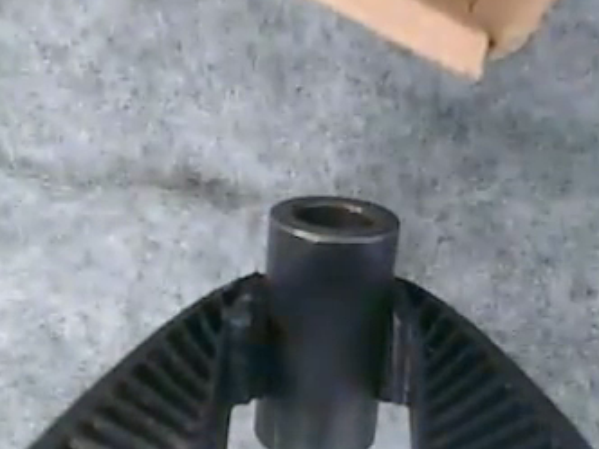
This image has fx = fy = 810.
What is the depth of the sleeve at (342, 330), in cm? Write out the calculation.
True span: about 1.8 cm
Edge pixels: (278, 330), (394, 330)
Span in the image = 394 - 278 = 116 px
Distance = focal length * true span / span in the image = 810 * 1.8 / 116 = 12.6 cm
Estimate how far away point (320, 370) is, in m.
0.119
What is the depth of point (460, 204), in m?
0.154
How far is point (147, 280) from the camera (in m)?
0.157
